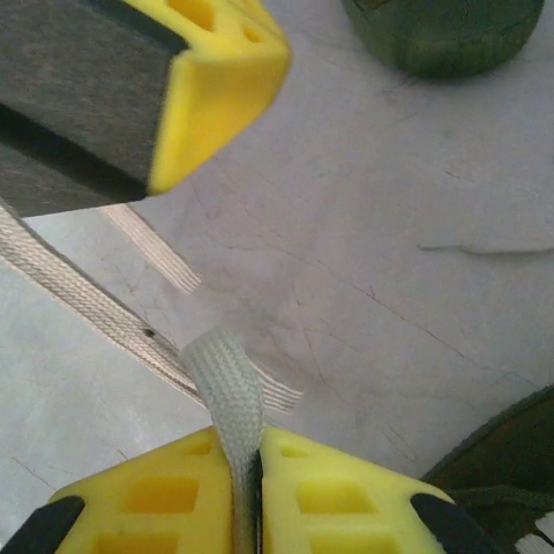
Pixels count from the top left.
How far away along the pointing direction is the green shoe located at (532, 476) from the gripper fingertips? ~1.9 inches.
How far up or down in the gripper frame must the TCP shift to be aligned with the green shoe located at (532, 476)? Down: 2.5 inches.
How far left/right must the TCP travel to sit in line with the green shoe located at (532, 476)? Right: 4.1 inches.
